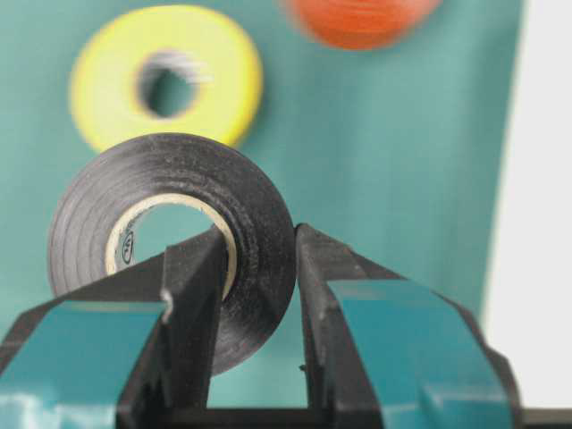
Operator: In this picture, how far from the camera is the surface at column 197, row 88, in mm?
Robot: 274
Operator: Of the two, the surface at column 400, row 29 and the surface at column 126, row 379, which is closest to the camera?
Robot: surface at column 126, row 379
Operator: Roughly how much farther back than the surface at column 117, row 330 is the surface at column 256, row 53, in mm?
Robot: 196
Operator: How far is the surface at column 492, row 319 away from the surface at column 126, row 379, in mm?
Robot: 216
